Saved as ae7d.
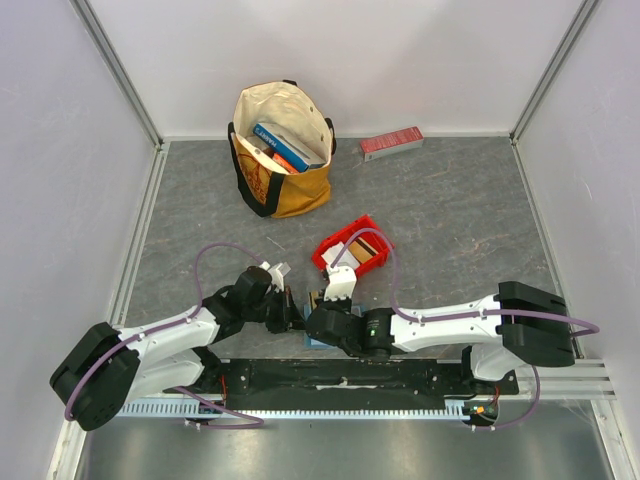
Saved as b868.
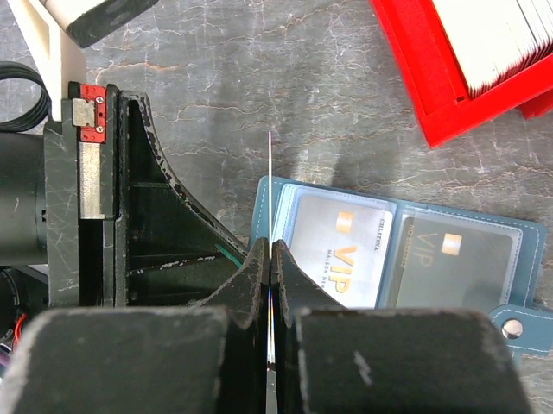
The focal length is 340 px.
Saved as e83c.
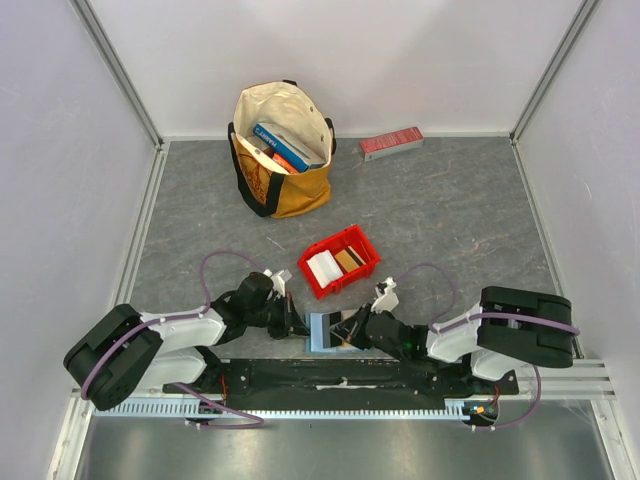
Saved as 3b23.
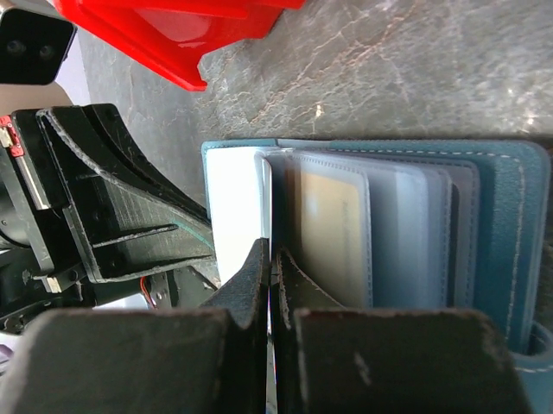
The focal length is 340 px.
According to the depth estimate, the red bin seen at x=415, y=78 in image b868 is 170 millimeters from the camera.
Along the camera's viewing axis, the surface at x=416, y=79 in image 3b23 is 94 millimeters out.
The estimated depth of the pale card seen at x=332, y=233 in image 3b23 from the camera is 111 millimeters.
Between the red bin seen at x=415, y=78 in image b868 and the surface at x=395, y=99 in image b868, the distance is 35 millimeters.
